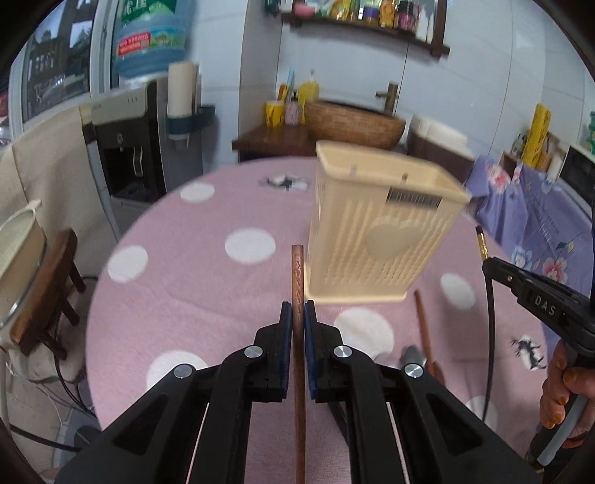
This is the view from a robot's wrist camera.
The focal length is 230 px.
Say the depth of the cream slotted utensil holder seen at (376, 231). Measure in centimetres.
18.3 cm.
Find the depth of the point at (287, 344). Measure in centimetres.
8.0 cm.
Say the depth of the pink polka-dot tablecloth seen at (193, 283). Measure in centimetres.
25.3 cm.
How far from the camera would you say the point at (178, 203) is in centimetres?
37.5 cm.
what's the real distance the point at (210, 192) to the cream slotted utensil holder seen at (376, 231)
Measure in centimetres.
34.2 cm.
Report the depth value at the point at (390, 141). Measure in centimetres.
67.1 cm.
